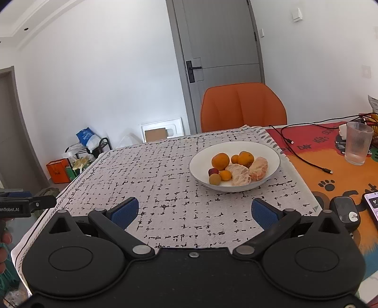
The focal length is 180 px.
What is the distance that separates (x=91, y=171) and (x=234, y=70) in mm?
1638

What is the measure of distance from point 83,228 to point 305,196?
0.342 m

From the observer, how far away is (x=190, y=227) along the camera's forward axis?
0.283 metres

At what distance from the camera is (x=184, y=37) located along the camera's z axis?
150.3 cm

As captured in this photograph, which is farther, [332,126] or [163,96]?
[163,96]

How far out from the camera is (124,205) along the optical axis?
0.355 feet

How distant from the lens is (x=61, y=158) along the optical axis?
2076 mm

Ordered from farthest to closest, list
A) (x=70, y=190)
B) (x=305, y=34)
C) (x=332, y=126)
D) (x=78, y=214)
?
(x=305, y=34), (x=332, y=126), (x=70, y=190), (x=78, y=214)

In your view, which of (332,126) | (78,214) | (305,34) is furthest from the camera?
(305,34)

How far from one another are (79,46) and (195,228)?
2319 mm

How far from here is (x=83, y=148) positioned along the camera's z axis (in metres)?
1.897

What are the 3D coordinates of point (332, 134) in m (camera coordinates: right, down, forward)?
(0.514, -0.081, 0.504)

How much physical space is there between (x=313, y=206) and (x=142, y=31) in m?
2.001

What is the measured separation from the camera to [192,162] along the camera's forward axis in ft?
1.369

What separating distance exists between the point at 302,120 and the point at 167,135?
1365 millimetres

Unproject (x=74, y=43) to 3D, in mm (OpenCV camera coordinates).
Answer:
(-1456, -1374, 1443)

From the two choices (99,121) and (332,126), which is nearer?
(332,126)

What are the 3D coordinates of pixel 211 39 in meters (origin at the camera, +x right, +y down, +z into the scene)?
(0.173, -1.188, 1.509)

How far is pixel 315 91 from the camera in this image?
0.859 m

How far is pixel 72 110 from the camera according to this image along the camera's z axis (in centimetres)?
181.4

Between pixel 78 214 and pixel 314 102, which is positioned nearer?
pixel 78 214

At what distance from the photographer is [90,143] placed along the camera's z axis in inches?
70.58

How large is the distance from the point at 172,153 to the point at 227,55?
1494 mm
